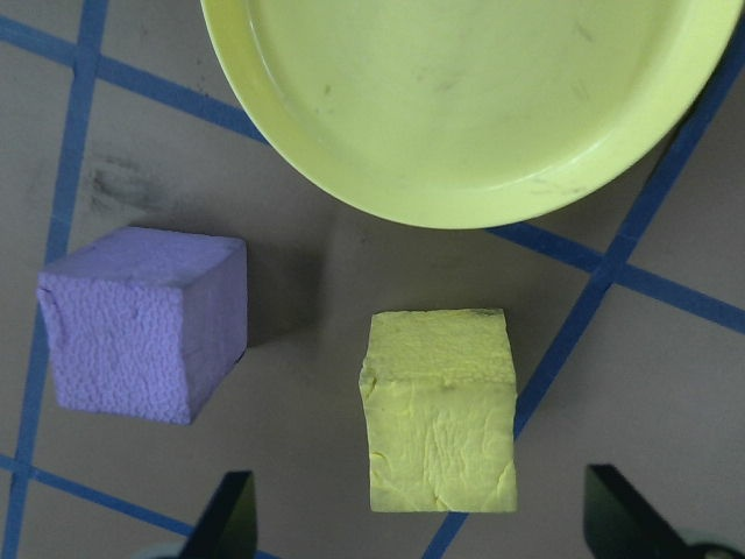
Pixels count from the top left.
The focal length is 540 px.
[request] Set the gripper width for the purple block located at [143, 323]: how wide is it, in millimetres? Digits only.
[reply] 86
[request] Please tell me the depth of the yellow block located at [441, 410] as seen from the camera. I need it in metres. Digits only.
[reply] 0.197
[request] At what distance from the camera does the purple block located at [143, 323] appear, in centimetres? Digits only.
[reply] 19.4
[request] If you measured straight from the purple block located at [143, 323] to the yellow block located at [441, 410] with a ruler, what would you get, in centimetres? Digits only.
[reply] 11.2
